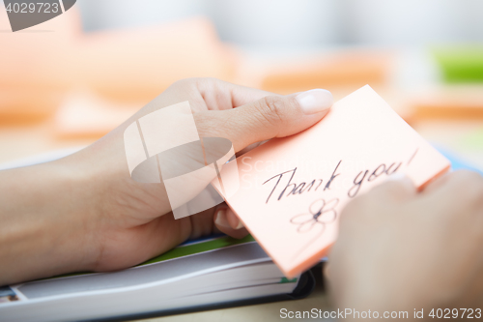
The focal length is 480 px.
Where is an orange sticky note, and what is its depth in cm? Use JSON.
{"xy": [325, 176], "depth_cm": 18.8}
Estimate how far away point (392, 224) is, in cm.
15.3
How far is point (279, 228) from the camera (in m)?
0.179
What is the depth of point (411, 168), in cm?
17.9
